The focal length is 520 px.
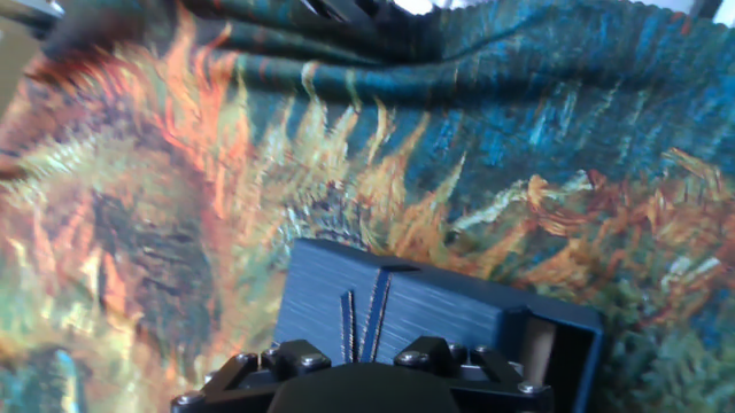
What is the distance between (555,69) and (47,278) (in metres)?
0.496

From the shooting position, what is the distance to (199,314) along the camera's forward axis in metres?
0.442

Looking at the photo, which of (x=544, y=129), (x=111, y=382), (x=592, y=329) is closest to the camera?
(x=592, y=329)

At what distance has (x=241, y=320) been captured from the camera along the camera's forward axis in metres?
0.426

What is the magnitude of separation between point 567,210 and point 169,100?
1.142ft

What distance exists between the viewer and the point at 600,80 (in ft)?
1.050

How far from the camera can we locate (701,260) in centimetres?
30.8

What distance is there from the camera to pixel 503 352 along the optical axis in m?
0.258

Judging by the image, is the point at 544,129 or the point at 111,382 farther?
the point at 111,382

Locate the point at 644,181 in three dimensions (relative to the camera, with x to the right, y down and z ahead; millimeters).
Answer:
(168, -12, 321)

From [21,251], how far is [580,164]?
52.9cm

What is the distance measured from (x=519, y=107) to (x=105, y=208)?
38.3 centimetres

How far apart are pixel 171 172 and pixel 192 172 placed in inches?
0.89

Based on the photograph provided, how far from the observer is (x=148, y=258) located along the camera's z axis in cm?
46.6

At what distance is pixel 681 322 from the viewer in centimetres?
31.0

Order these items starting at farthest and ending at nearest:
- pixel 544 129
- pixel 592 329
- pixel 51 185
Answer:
1. pixel 51 185
2. pixel 544 129
3. pixel 592 329

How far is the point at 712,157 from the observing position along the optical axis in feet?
1.011

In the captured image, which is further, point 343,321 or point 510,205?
point 510,205

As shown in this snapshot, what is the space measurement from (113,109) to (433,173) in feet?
1.040

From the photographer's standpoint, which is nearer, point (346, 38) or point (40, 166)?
point (346, 38)

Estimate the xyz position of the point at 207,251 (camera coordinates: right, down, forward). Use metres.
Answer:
(-0.140, 0.043, 0.443)

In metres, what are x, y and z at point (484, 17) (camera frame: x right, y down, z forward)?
(0.076, -0.124, 0.352)

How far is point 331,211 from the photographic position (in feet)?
1.317
